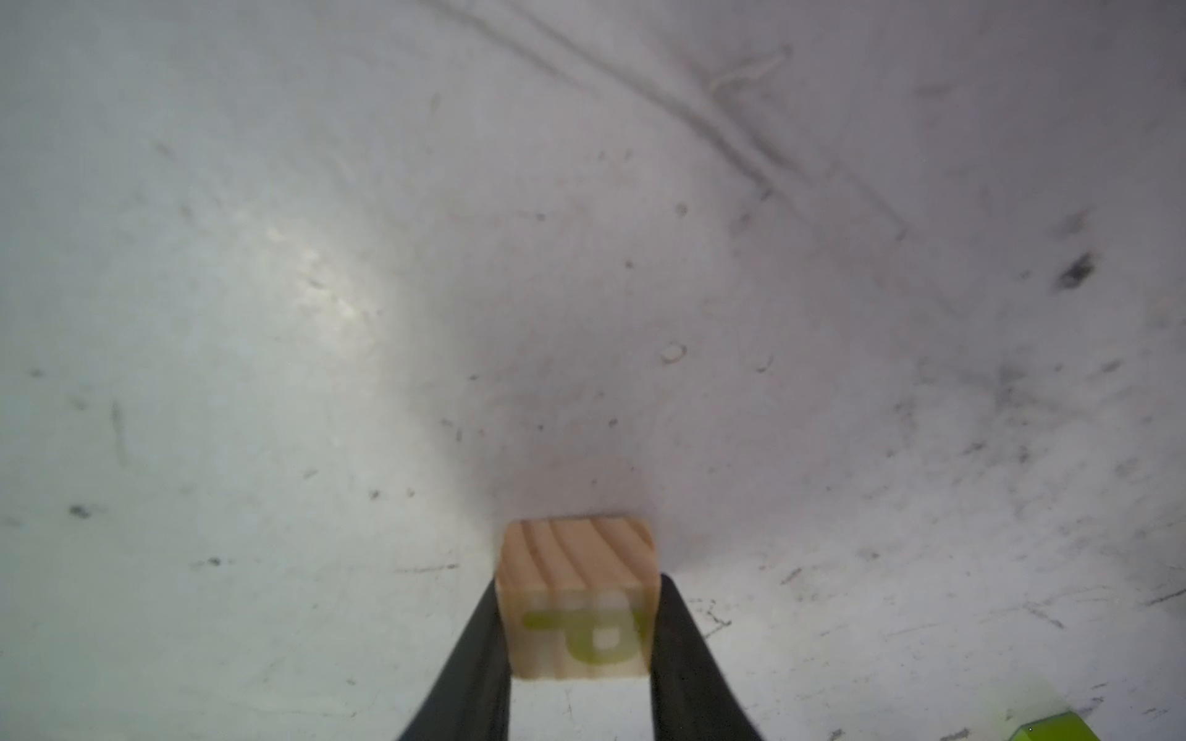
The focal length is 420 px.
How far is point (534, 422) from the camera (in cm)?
7.3
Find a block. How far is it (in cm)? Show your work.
Pixel: (578, 569)
Edge pixels: (497, 602), (659, 594)
Size in the image = sqrt((659 - 497)**2 + (602 - 594)**2) = 162 px
True size ~ 3.0 cm
Depth = focal length * true size / size in the image = 420 * 3.0 / 162 = 7.8 cm
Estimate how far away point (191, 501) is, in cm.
7.2
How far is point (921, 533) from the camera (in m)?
0.109
